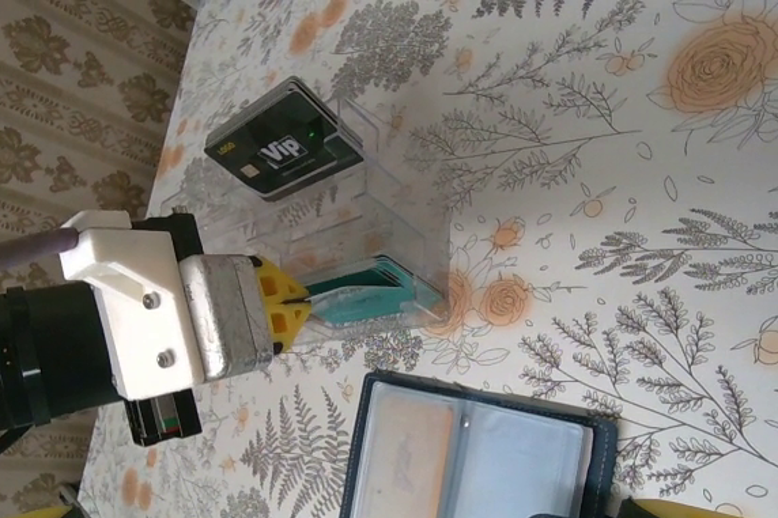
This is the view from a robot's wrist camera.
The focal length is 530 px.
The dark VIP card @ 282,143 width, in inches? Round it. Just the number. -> 2
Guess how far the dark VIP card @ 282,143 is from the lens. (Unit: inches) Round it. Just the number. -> 12
